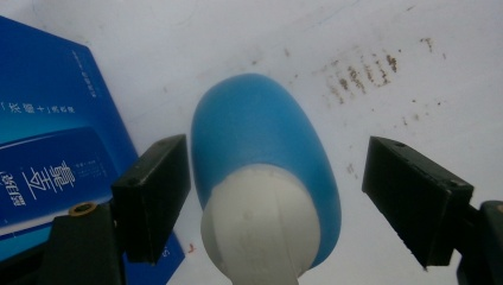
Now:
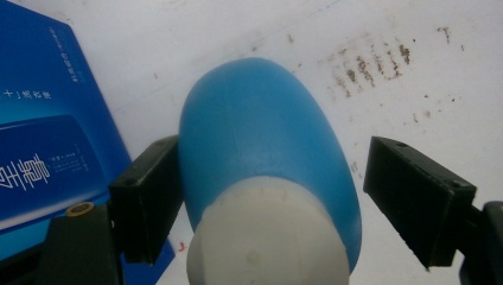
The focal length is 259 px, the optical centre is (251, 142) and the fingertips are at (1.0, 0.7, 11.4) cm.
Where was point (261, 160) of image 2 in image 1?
[256, 152]
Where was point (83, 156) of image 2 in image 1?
[102, 163]
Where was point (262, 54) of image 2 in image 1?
[262, 67]
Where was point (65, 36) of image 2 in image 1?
[85, 57]
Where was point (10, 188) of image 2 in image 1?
[43, 190]
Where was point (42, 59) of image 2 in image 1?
[65, 78]
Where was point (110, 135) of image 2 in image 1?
[125, 145]
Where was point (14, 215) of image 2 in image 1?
[48, 213]
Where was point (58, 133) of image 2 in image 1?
[81, 143]
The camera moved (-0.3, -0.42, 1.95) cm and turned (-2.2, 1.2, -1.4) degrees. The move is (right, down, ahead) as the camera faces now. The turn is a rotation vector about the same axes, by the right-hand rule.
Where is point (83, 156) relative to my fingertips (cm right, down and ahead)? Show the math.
Same point in image 1: (102, 163)
Lens distortion: small
Corrected for the turn = (102, 163) rotated by (2.2, -1.2, 1.4) degrees = (95, 149)
Parallax in x = 95 - 83 = 12 px
Pixels from centre = 95 - 251 = -156 px
Depth = (focal length * move right - pixels from centre * move ahead) / parallax = (259 * (-0.3) - (-156) * 1.95) / 12 = (-77.7 - (-304.2)) / 12 = 226.5 / 12 = 18.9 cm
Right of the camera ≈ -12.5 cm
Down from the camera ≈ 1.0 cm
From the fingertips = (right, down, depth) - fingertips = (-12.5, 1.0, 18.9) - (1.0, 0.7, 11.4) = (-13.5, 0.3, 7.5) cm
Is that point where the fingertips would close? no
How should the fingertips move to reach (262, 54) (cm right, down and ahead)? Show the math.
Same point in image 1: (262, 67)
Lens distortion: small
Corrected for the turn = (262, 67) rotated by (2.2, -1.2, 1.4) degrees = (259, 56)
Parallax in x = 259 - 262 = -3 px, too small to triangulate
Depth by eye ≈ 22.2 cm
Right of the camera = (x - centre x) * depth / focal length = (262 - 251) * 22.2 / 259 = 0.9 cm
Down from the camera = (y - centre y) * depth / focal length = (54 - 142) * 22.2 / 259 = -7.5 cm
From the fingertips = (right, down, depth) - fingertips = (0.9, -7.5, 22.2) - (1.0, 0.7, 11.4) = (-0.1, -8.2, 10.8) cm
Is that point where the fingertips would close? no
